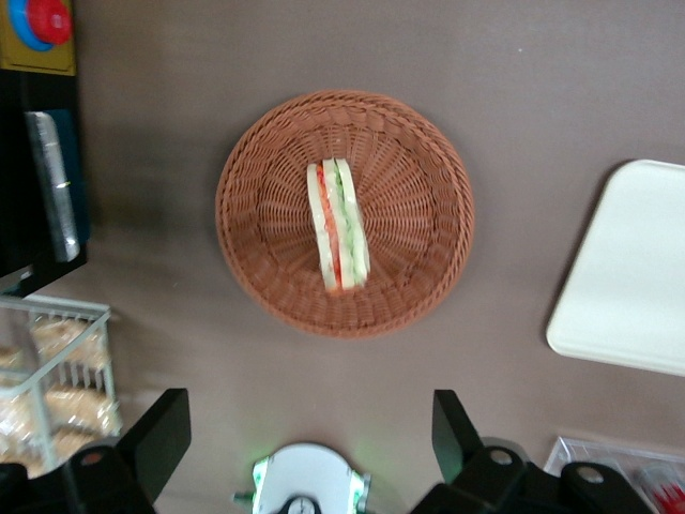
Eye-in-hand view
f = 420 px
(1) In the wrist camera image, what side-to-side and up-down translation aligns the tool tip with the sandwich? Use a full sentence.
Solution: The sideways and vertical offset from the gripper's axis to the sandwich is 7 millimetres right and 45 millimetres up.
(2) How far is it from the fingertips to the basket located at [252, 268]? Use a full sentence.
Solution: Measured at the fingertips, my distance to the basket is 375 millimetres.
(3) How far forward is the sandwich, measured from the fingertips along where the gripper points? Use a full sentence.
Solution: To be level with the sandwich, the gripper must still advance 285 millimetres.
